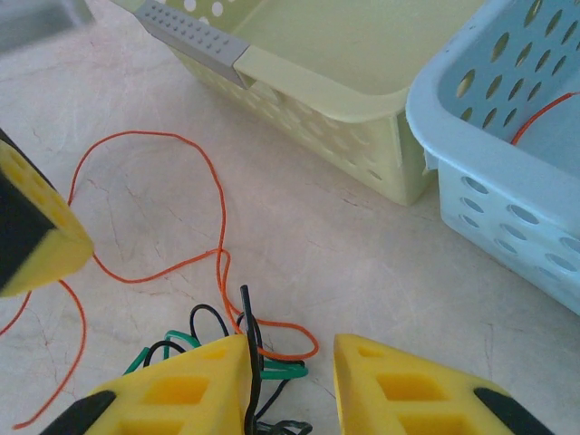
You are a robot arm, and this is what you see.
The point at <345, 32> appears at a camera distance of 0.227 m.
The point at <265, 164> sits 0.209 m from the camera.
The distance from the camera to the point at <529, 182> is 0.073 m.
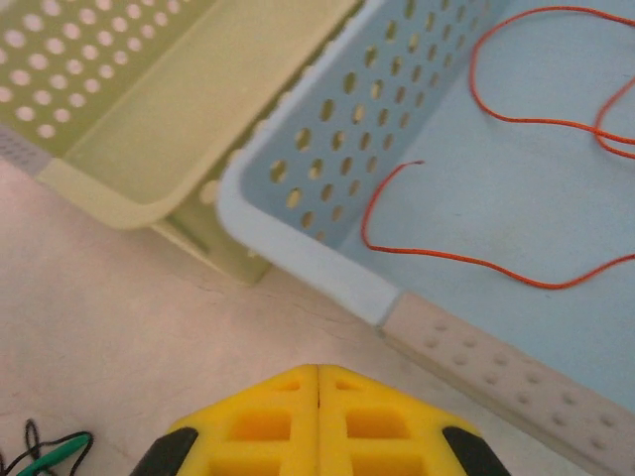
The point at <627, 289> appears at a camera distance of 0.149 m.
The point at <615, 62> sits 0.198 m from the camera.
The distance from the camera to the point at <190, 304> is 0.197 m.
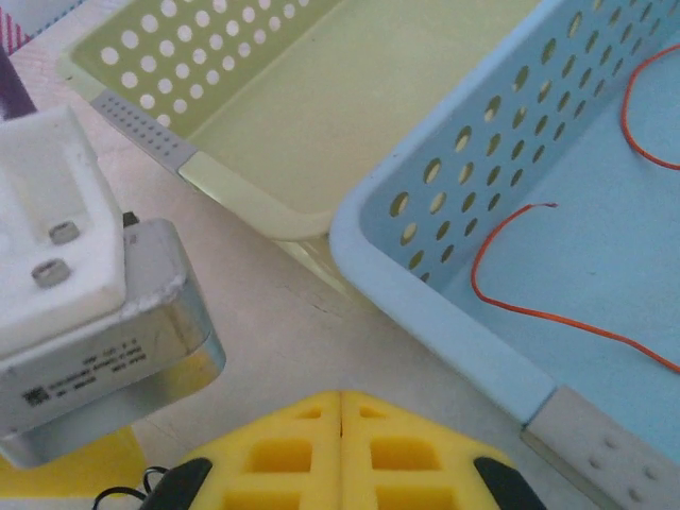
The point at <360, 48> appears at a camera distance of 0.282 m.
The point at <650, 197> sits 0.173 m from the camera.
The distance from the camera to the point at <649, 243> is 0.163 m.
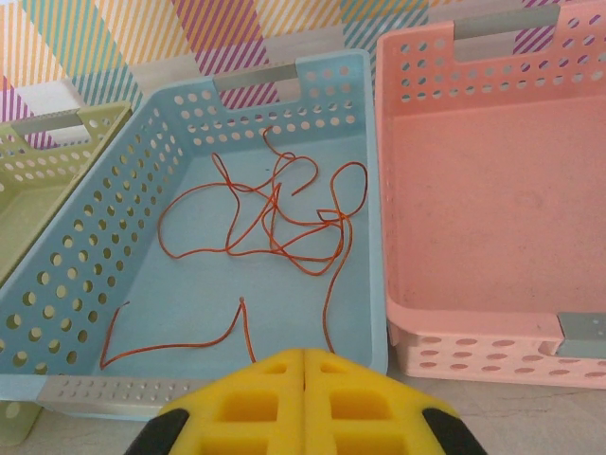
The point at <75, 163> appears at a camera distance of 0.406 m.
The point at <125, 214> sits 0.301 m from the camera.
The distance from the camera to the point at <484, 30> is 0.315 m.
